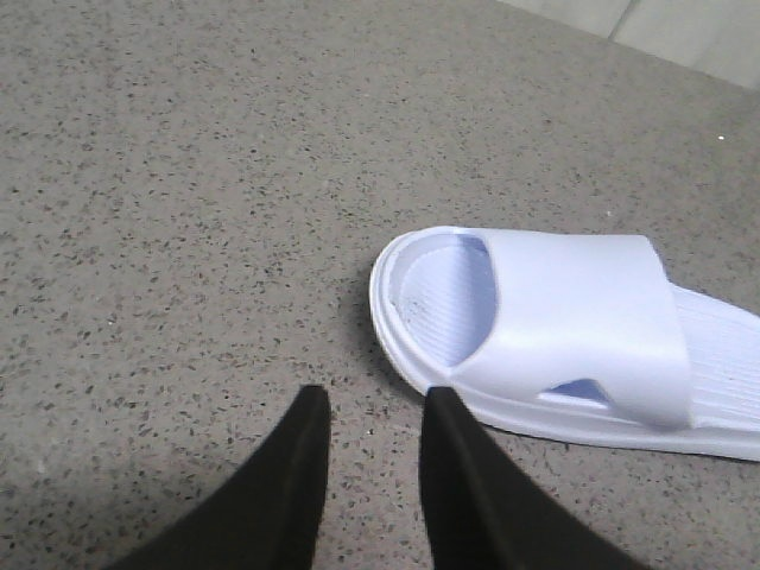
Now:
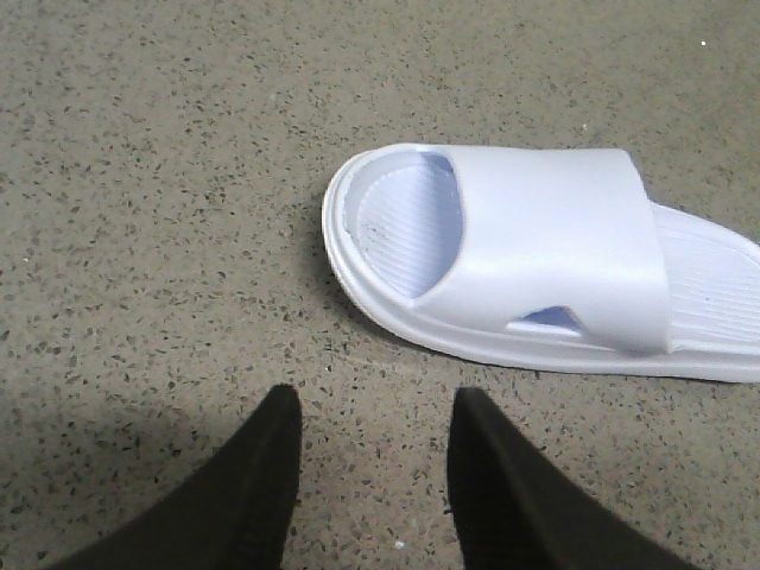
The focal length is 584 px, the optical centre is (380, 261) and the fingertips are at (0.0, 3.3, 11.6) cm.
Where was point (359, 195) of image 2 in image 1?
[403, 271]
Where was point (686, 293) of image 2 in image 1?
[709, 373]
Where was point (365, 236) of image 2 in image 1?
[407, 309]
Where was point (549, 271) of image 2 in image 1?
[576, 345]
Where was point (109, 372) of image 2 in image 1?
[177, 426]
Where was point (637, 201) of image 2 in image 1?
[658, 283]
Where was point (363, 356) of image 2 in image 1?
[403, 422]
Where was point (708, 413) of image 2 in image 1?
[735, 492]
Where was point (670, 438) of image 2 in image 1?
[698, 515]
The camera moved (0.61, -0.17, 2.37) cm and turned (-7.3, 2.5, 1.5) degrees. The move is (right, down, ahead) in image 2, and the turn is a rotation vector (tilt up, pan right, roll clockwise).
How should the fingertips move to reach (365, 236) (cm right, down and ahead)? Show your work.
Match in image 1: (407, 309)
Lens distortion: small
Without the rotation = (407, 309) rotated by (7.3, -2.5, -1.5) degrees = (382, 234)
Shift in x = 382 - 365 = 17 px
Pixels from centre = 382 - 380 = 2 px
Depth = (focal length * move right - pixels from centre * move ahead) / shift = (584 * 0.61 - 2 * 2.37) / 17 = (356.24 - 4.74) / 17 = 351.5 / 17 = 20.7 cm
Right of the camera = (x - centre x) * depth / focal length = (365 - 380) * 20.7 / 584 = -0.5 cm
Down from the camera = (y - centre y) * depth / focal length = (236 - 261) * 20.7 / 584 = -0.9 cm
From the fingertips = (right, down, depth) - fingertips = (-0.5, -0.9, 20.7) - (0.0, 3.3, 11.6) = (-0.5, -4.2, 9.1) cm
Between the fingers? no
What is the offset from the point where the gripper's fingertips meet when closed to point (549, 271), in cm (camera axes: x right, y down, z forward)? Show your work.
Match in image 1: (576, 345)
Lens distortion: small
Without the rotation = (576, 345) rotated by (7.3, -2.5, -1.5) degrees = (547, 265)
Shift in y = 265 - 271 = -6 px, too small to triangulate
Estimated depth ~ 21.0 cm
Right of the camera = (x - centre x) * depth / focal length = (549 - 380) * 21.0 / 584 = 6.1 cm
Down from the camera = (y - centre y) * depth / focal length = (271 - 261) * 21.0 / 584 = 0.4 cm
From the fingertips = (right, down, depth) - fingertips = (6.1, 0.4, 21.0) - (0.0, 3.3, 11.6) = (6.1, -2.9, 9.4) cm
Between the fingers? no
